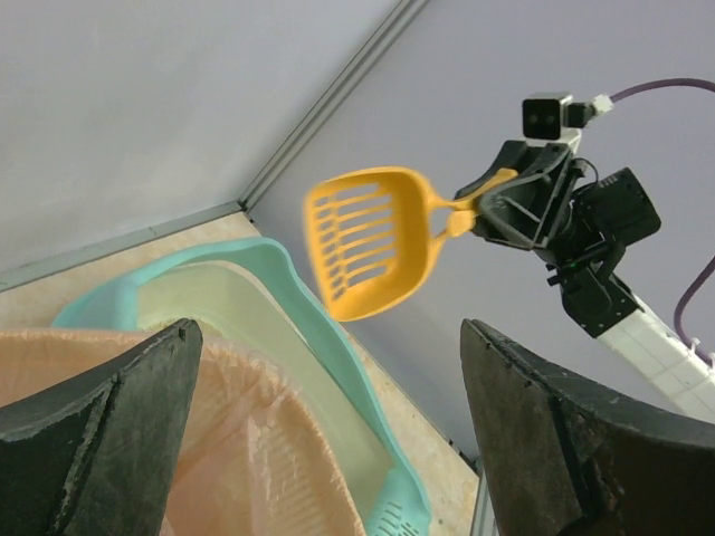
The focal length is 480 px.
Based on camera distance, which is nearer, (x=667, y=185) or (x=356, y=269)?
(x=356, y=269)

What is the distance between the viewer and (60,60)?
386 mm

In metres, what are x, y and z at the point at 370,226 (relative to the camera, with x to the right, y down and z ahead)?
(0.009, -0.030, 0.351)

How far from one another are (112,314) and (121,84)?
235 millimetres

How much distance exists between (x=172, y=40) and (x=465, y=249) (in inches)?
24.50

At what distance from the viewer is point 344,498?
274mm

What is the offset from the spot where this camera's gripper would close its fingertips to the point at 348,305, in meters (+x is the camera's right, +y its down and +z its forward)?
(0.002, 0.007, 0.197)

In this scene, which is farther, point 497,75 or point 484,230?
point 497,75

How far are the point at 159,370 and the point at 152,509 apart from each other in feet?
0.103

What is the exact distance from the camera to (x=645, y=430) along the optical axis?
0.224 ft

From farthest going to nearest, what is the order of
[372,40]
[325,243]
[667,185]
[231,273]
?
[372,40]
[667,185]
[231,273]
[325,243]

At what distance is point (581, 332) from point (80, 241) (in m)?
0.837

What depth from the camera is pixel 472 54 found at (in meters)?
0.815

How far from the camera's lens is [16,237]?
20.81 inches

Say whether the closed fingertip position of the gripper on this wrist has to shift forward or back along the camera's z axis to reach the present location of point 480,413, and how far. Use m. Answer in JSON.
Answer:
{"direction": "back", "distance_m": 0.019}

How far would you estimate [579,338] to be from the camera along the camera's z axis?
0.895 m

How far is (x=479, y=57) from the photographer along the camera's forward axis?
31.93 inches

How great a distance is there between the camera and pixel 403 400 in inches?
36.89

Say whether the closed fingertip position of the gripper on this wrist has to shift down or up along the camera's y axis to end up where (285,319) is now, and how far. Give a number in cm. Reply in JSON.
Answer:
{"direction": "down", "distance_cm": 5.2}

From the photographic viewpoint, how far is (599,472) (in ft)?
0.241

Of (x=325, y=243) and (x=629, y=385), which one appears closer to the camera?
(x=325, y=243)

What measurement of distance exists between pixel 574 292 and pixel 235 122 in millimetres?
520

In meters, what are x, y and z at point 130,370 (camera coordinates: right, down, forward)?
(-0.048, 0.021, 0.098)

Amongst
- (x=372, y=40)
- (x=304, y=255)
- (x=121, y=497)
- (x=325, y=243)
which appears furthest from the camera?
(x=304, y=255)

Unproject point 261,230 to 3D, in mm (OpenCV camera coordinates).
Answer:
(-212, -82, 1056)

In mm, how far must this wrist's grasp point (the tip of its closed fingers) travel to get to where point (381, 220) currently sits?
215

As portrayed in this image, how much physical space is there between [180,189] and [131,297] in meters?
0.401
